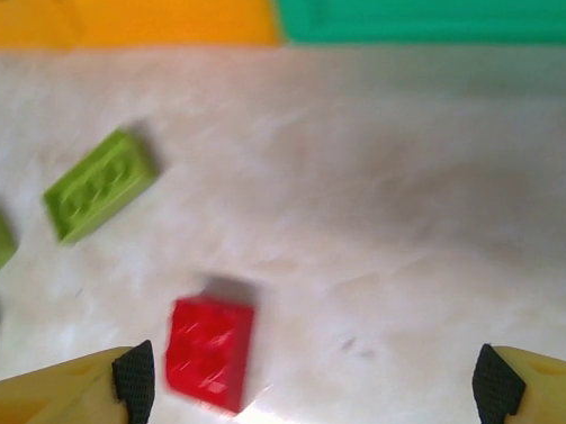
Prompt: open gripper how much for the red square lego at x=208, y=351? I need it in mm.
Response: 34 millimetres

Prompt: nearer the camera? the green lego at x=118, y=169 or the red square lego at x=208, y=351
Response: the red square lego

